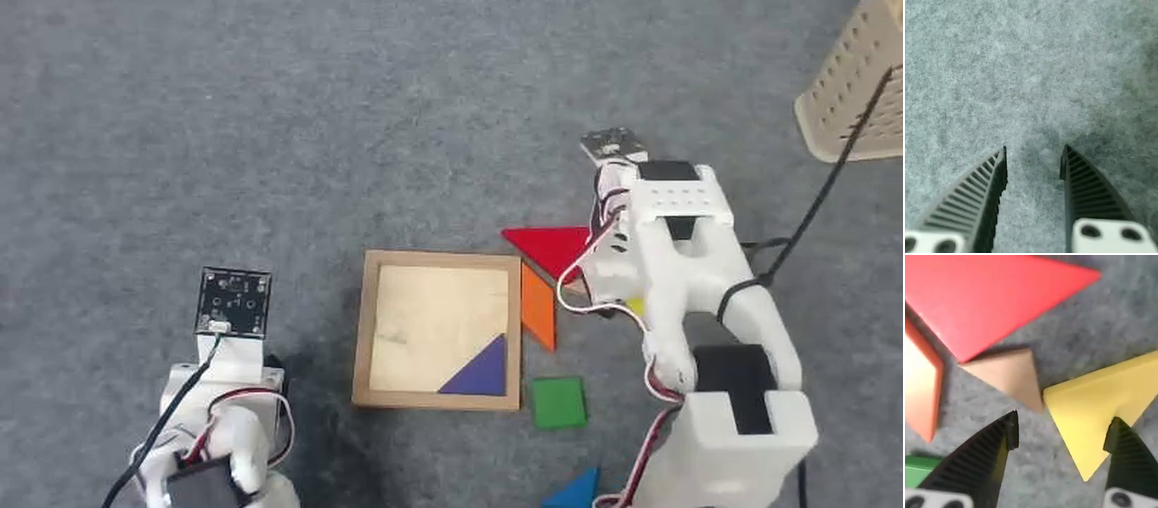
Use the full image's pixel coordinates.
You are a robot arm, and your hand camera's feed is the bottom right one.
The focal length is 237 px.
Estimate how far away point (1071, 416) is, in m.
0.121
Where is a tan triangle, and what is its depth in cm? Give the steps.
Pixel: (1008, 376)
Opposite edges: (999, 390), (1023, 348)
Apparent size = sqrt((1023 - 999)^2 + (390 - 348)^2) = 48 px
Actual size: about 2.4 cm
Depth = focal length * actual size / apparent size = 237 * 2.4 / 48 = 11.8 cm
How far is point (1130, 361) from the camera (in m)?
0.108
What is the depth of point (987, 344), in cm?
10.1
